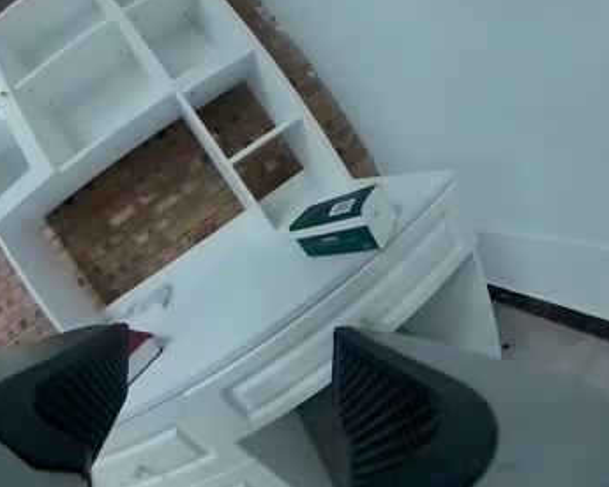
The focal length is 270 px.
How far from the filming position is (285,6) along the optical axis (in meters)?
0.776

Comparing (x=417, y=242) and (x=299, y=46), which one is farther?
(x=299, y=46)

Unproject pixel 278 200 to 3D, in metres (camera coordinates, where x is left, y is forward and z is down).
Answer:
(0.091, 0.934, -0.151)

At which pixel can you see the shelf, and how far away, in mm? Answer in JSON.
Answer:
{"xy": [129, 74], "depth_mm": 680}

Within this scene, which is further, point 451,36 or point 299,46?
point 299,46

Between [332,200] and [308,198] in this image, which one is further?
[308,198]

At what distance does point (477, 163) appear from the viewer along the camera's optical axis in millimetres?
737

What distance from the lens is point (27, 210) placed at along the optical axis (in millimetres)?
521

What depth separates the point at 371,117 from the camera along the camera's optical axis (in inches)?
37.60

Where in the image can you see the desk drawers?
(196, 482)

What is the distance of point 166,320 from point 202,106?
0.755 m

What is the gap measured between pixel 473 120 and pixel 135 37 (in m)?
0.959

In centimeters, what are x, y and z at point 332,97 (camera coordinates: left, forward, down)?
(-14.2, 103.3, -59.8)

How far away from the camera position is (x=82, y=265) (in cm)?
79.2

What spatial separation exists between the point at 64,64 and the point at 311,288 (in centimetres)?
91.5

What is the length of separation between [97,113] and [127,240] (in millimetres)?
489

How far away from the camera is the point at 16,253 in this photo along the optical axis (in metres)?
0.493

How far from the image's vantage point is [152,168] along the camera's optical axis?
836 mm

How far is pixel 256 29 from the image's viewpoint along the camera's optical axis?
875mm
